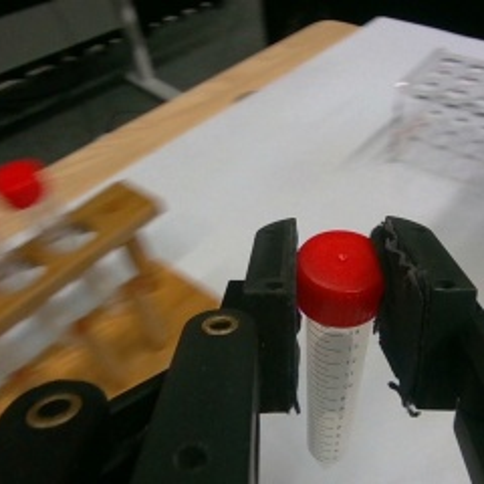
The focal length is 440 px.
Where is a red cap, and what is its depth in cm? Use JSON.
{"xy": [341, 281], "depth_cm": 9.2}
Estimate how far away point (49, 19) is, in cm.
146.2
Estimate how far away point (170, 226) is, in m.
0.348
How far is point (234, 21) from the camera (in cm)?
222.9
